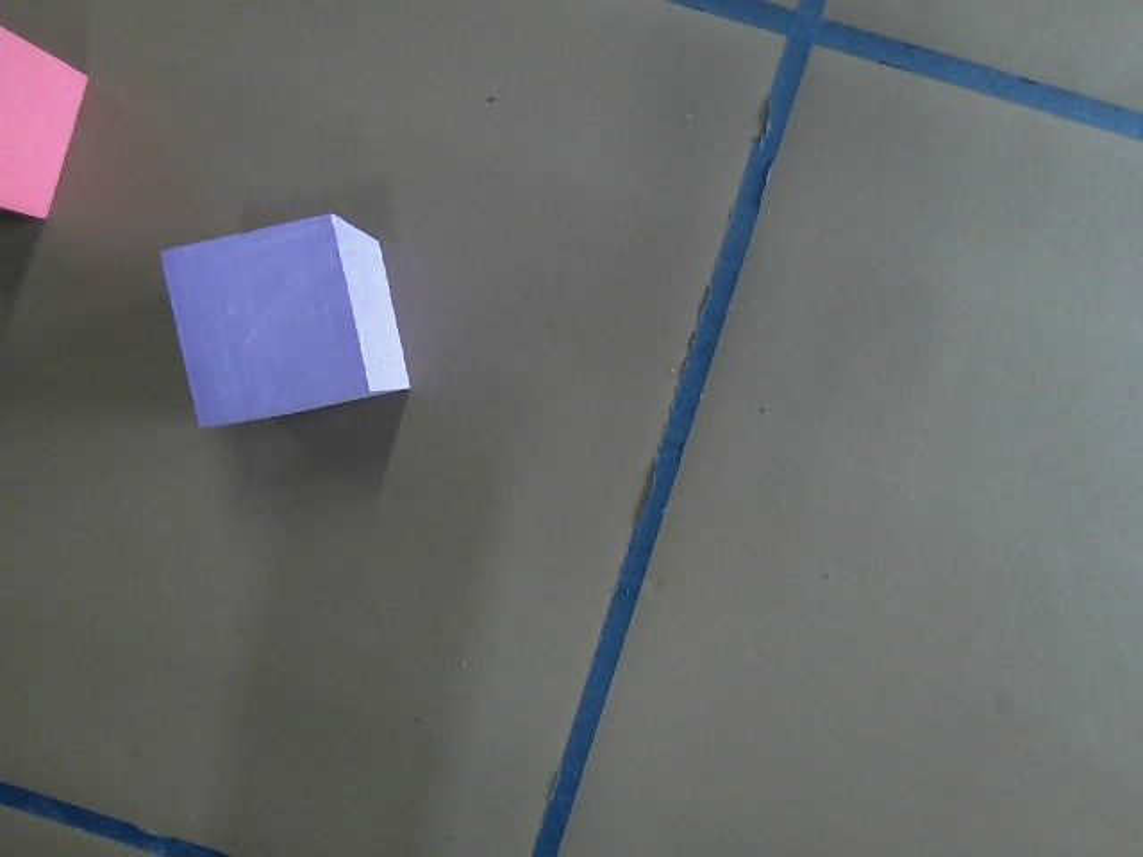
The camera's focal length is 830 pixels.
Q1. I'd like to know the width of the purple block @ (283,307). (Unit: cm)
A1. I'd say 7.5 cm.

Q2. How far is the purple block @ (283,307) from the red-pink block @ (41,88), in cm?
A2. It's about 14.0 cm.

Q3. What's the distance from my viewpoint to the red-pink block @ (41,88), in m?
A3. Approximately 0.308 m.

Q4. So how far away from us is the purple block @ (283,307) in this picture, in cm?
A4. That's 27.3 cm.

